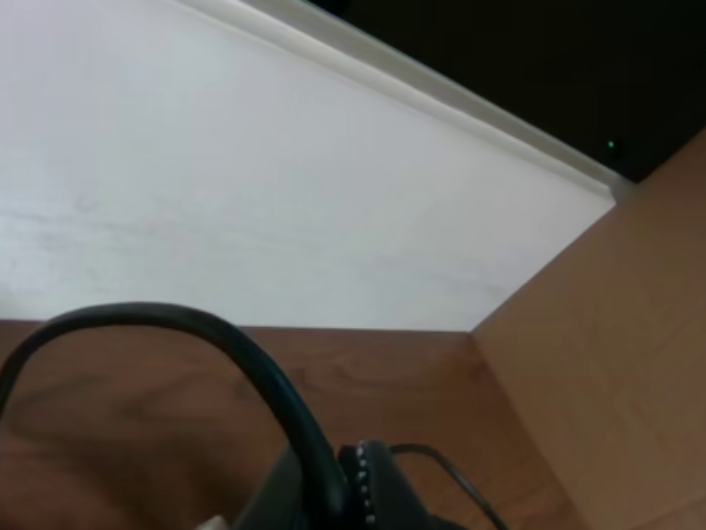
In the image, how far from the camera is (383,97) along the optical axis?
0.503m

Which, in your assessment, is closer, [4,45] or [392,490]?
[392,490]

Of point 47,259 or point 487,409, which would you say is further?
point 487,409

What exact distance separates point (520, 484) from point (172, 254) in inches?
25.32

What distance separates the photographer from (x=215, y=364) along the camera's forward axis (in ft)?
2.088

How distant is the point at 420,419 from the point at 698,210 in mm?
509

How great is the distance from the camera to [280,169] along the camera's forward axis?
0.516 meters

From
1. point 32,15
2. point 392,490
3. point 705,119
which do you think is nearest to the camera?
point 392,490

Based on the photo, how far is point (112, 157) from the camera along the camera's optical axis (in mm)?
426

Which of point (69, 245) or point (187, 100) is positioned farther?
point (69, 245)

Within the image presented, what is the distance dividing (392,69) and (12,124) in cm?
31.3

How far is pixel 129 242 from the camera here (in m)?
0.505

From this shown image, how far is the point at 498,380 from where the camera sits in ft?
3.318

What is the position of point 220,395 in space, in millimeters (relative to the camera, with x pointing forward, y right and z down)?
(608, -151, 149)

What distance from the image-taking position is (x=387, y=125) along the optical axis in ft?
1.744

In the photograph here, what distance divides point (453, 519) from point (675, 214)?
0.553 meters

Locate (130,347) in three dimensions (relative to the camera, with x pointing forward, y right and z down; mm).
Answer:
(577, -242, 90)

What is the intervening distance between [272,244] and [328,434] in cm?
25.2

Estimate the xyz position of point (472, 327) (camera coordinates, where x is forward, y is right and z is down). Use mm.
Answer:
(1048, 228, 121)

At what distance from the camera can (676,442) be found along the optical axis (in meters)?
0.795

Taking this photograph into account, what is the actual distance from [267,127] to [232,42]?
0.086m

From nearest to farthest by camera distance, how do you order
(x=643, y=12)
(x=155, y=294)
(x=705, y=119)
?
1. (x=155, y=294)
2. (x=643, y=12)
3. (x=705, y=119)

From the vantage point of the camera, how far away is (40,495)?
0.429 metres
